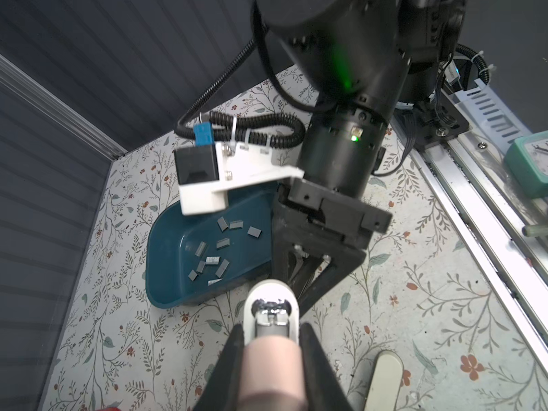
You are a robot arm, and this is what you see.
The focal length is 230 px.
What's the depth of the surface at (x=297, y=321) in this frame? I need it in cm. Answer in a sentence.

The depth is 9.4 cm.

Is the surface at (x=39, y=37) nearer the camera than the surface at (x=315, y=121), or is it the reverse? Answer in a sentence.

The surface at (x=315, y=121) is in front.

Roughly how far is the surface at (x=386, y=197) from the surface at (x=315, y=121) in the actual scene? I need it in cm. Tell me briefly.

Approximately 21.0 cm.

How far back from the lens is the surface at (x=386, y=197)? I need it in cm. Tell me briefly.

33.1 cm or so.

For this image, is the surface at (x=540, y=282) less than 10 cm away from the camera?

no

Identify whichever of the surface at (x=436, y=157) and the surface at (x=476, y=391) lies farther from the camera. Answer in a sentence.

The surface at (x=436, y=157) is the farther one.

